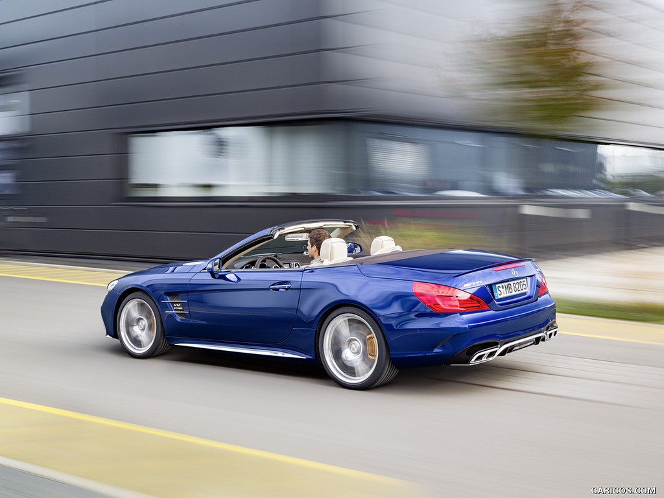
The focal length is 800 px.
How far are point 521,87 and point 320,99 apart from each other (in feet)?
18.5

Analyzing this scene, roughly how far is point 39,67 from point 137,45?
3.90 m

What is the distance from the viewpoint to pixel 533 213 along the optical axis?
15625 millimetres

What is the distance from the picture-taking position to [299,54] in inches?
601

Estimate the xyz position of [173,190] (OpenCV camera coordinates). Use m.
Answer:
(-3.56, -1.30, 17.94)

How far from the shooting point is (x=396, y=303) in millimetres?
5723

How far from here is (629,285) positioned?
462 inches

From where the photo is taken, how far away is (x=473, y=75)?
36.2 feet

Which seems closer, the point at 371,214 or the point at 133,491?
the point at 133,491

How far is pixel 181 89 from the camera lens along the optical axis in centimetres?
1734

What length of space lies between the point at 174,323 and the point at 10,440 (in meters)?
2.50

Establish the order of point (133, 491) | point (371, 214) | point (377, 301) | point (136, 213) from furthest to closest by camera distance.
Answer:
point (136, 213), point (371, 214), point (377, 301), point (133, 491)

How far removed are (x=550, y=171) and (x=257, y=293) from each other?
14.3 m

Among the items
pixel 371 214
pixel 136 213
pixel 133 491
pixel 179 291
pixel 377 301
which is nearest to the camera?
pixel 133 491

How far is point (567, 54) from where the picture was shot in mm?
9641

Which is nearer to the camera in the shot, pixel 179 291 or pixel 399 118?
pixel 179 291

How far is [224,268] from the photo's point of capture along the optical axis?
275 inches

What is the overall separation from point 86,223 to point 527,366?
1506 centimetres

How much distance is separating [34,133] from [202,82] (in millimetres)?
6418

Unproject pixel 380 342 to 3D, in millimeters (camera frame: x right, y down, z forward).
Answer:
(354, 674, 5785)

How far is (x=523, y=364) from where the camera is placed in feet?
22.7

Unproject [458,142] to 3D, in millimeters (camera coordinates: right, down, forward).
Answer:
(2650, -2230, 16703)

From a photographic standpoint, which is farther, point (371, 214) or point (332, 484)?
point (371, 214)
